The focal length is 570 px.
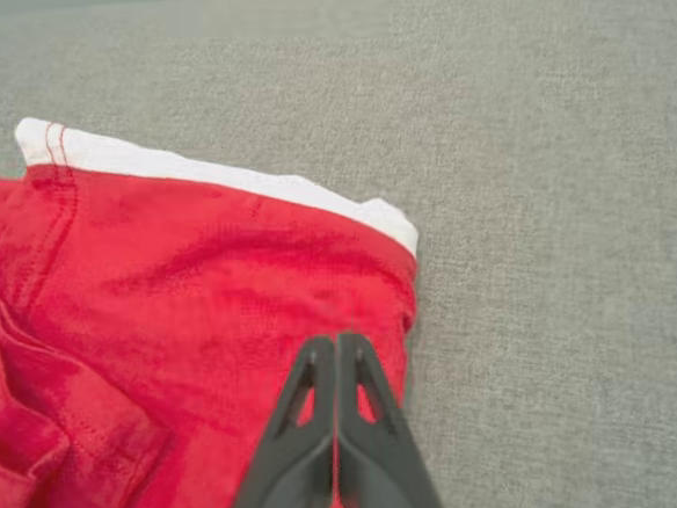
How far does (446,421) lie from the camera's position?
19.4 centimetres

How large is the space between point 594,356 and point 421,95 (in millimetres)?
148

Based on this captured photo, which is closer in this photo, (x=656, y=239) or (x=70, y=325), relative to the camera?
(x=70, y=325)

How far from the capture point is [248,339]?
0.18 metres

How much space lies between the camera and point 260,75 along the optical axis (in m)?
0.31

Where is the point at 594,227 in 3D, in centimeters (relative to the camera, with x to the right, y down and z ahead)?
(9.8, -1.0, 22.5)

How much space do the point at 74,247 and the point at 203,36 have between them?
0.20 m

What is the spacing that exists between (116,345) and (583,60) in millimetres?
243

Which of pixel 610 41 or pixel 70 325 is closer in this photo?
pixel 70 325

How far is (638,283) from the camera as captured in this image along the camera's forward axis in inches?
8.24

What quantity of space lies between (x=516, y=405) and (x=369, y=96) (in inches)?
6.52

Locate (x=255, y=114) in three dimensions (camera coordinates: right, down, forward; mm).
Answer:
(-42, -70, 295)

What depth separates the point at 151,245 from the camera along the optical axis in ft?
0.63

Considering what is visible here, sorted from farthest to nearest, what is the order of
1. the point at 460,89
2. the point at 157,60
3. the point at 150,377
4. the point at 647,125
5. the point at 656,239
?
the point at 157,60, the point at 460,89, the point at 647,125, the point at 656,239, the point at 150,377

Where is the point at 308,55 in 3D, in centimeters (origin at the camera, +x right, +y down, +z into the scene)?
(-1.6, -10.7, 31.8)

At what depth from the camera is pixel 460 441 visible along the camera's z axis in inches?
7.48

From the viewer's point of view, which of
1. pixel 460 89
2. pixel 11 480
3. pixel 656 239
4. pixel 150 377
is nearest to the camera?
pixel 11 480

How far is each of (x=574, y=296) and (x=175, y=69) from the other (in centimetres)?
24.8

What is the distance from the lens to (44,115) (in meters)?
0.33

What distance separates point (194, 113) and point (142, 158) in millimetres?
107

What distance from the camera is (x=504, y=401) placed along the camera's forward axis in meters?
0.19

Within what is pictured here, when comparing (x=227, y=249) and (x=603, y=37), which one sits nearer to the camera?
(x=227, y=249)

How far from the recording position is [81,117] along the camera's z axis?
1.050 feet
